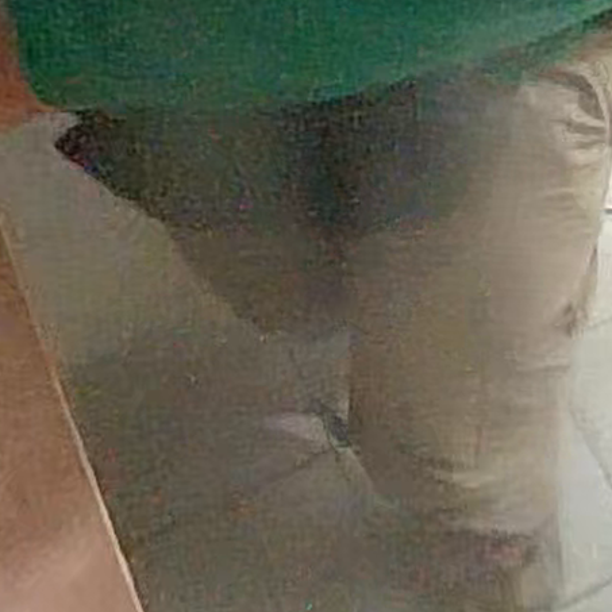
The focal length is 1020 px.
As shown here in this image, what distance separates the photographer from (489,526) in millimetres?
886

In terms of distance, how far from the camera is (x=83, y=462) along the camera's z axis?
1.435 feet

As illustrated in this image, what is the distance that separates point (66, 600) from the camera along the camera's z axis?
41.9cm

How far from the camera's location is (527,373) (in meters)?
0.66

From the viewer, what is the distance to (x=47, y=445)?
44.1 cm

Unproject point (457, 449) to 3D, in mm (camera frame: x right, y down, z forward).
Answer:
(111, 104, 739)

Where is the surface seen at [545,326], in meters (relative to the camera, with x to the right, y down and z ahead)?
(0.153, 0.013, 0.642)

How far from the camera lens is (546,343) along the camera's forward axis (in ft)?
2.14

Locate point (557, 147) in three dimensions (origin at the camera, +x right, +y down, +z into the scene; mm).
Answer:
(132, -83, 525)

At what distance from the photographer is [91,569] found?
1.386ft

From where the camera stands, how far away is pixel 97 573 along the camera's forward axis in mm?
422

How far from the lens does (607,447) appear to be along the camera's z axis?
1.31 metres

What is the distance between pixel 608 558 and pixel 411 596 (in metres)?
0.27
